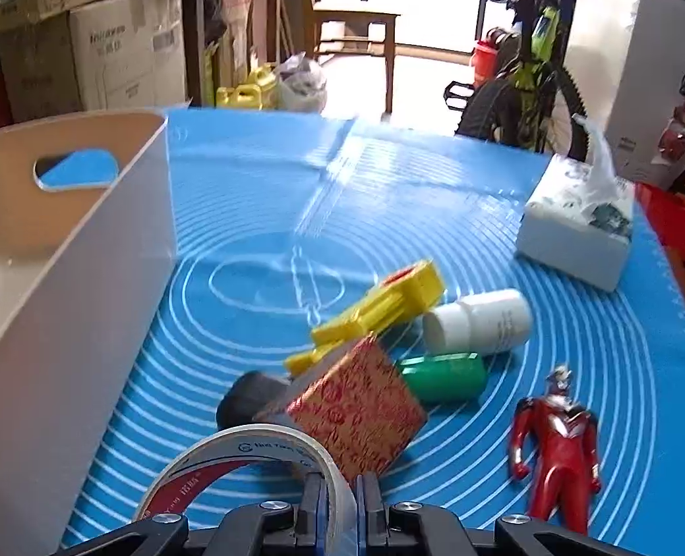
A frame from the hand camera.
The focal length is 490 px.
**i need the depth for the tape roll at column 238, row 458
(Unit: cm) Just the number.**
15

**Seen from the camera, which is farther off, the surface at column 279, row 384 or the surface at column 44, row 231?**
surface at column 44, row 231

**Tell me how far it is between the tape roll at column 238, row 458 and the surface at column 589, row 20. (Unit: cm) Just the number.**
185

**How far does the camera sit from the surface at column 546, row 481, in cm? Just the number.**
21

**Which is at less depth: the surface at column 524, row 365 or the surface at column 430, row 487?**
surface at column 430, row 487

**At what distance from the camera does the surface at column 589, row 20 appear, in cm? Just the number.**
142

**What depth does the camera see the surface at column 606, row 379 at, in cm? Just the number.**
29

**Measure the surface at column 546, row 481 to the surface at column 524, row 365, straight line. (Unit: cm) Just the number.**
9

